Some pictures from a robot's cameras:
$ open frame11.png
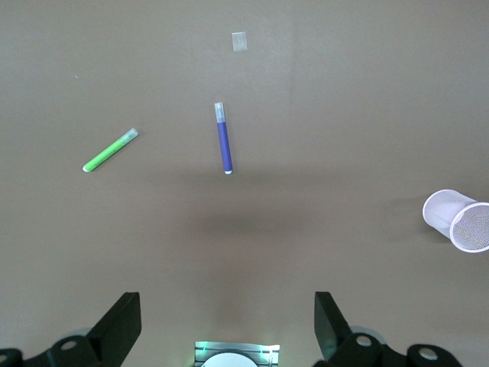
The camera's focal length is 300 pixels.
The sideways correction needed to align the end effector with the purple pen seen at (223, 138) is 3.3 cm to the left.
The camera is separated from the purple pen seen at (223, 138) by 54.0 cm.
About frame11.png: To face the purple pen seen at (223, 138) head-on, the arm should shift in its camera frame up.
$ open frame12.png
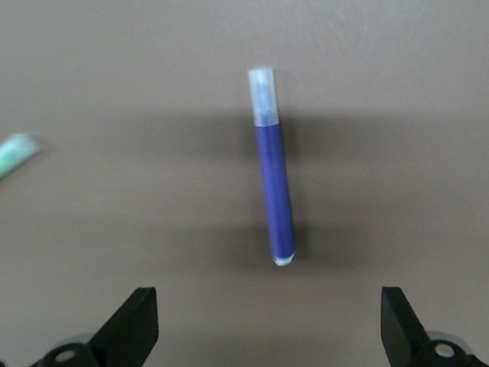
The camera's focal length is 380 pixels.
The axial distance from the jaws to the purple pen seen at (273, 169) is 8.5 cm.
